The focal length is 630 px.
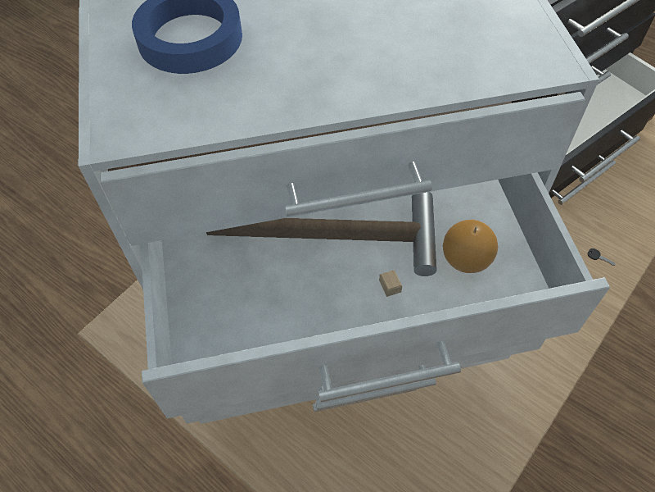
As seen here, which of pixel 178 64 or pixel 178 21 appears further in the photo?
pixel 178 21

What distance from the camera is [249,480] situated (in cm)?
98.2

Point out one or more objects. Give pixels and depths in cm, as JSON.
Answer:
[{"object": "hammer", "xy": [359, 231], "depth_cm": 76.9}, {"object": "block", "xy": [390, 283], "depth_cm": 73.5}, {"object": "key", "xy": [597, 256], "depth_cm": 119.3}]

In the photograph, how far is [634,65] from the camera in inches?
50.48

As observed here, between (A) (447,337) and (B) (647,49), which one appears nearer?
(A) (447,337)

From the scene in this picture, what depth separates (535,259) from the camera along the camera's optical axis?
768 millimetres

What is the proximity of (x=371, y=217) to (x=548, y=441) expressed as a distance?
1102 millimetres

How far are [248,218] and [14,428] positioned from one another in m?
1.350

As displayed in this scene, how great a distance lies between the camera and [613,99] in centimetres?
129.4

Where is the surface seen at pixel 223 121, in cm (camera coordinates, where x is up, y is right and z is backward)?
(11.5, -9.6, -58.7)

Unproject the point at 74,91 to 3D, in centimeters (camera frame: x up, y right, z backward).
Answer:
(57.6, -94.5, -236.2)

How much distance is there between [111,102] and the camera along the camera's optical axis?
23.72 inches

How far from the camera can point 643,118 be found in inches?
48.79

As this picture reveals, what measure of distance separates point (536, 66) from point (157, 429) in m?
1.386

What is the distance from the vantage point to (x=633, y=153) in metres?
1.337

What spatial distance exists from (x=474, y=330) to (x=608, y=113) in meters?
0.828

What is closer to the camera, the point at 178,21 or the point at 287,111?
the point at 287,111

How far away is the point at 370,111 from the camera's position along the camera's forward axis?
0.591 meters
